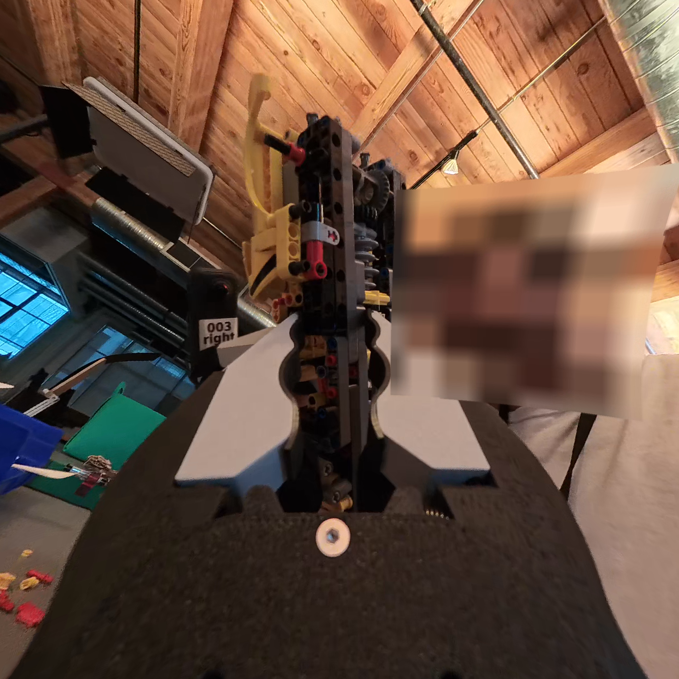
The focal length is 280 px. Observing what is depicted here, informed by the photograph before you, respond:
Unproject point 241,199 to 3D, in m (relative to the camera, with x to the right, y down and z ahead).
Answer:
(-1.145, -1.633, 3.334)

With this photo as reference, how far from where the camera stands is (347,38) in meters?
1.932

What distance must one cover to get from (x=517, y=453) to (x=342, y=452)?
8.9cm

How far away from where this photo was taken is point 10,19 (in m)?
2.636

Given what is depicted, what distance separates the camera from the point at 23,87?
3.209 metres

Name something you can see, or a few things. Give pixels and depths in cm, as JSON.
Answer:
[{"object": "lego model", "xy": [323, 227], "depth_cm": 12.5}]

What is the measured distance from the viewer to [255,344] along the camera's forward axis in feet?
0.350

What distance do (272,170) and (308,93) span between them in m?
2.865

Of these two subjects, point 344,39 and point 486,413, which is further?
point 344,39

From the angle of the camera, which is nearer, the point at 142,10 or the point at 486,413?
the point at 486,413

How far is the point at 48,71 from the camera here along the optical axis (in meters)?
2.586

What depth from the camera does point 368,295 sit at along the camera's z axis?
5.96 inches

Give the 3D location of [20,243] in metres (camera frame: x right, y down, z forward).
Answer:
(-4.739, -1.426, 4.229)

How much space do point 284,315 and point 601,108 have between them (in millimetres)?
2726

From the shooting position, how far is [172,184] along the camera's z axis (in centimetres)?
70.5

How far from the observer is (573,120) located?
1.863 meters

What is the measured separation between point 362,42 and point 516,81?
104.0 centimetres

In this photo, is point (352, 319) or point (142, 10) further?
point (142, 10)
